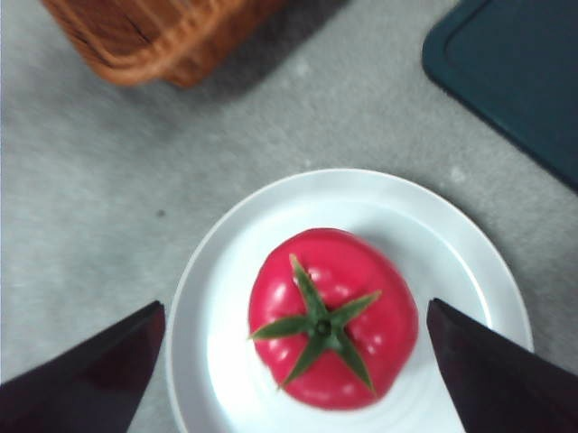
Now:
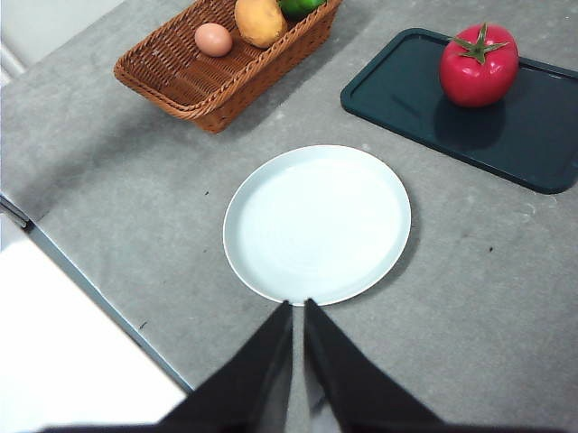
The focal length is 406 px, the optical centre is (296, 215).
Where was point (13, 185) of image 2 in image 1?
out of view
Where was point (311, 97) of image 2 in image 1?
[364, 35]
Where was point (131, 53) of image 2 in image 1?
out of view
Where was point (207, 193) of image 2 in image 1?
[161, 214]
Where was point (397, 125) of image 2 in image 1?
[533, 141]
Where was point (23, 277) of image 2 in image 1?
out of view
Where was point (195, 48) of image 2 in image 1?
out of view
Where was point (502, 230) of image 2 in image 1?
out of view
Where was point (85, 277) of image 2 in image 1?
out of view
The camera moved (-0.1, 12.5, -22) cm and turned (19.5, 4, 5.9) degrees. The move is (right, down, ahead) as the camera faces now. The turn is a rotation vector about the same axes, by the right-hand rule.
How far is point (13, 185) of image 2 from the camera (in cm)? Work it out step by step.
In image 1: out of view, so can't triangulate
Depth by eye ≈ 55.2 cm
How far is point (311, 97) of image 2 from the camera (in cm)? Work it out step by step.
In image 1: (364, 35)
Lens distortion: small
Corrected for the turn = (364, 35) rotated by (-19.5, -4, -5.9) degrees = (320, 180)
Disparity in y = 180 - 97 = 83 px
Pixels from centre = 180 - 215 = -35 px
Depth = (focal length × move down - pixels from centre × move ahead) / disparity = (406 × 12.5 - (-35) × (-22)) / 83 = (5075 - 770) / 83 = 4305 / 83 = 51.9 cm
